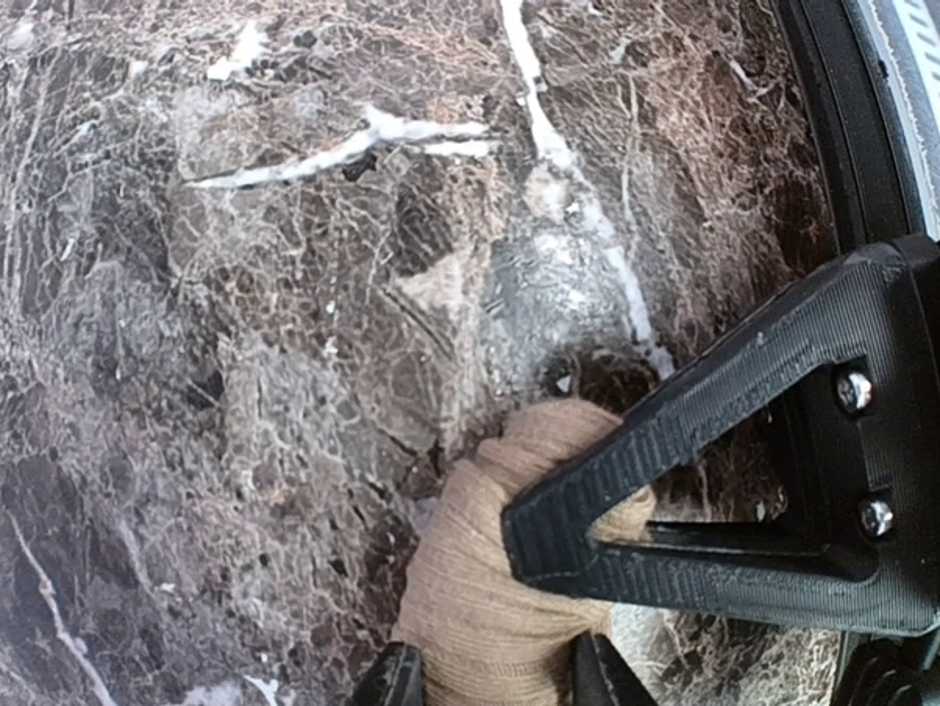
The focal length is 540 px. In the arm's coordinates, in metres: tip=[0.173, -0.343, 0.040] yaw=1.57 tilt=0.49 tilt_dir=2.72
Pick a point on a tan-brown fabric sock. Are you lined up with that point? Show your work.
Tan-brown fabric sock: pixel (494, 636)
Spot straight below the gripper: (499, 661)
Gap right in the image ≈ -0.001 m
Gap up in the image ≈ 0.005 m
Image right, in the arm's axes = (cos(yaw), sin(yaw)) = (cos(1.57), sin(1.57)) = (0.001, 1.000)
Image up, in the arm's axes = (-sin(yaw), cos(yaw)) = (-1.000, 0.001)
Move = gap right · image right + gap up · image up = -0.001 · (0.001, 1.000) + 0.005 · (-1.000, 0.001) = (-0.005, -0.001) m
Goal = tip + move = (0.173, -0.343) + (-0.005, -0.001) = (0.168, -0.344) m
Distance to move = √((-0.005)² + (-0.001)²) = 0.005 m
Lined up (within 0.02 m)? 0.005 < 0.02, so yes
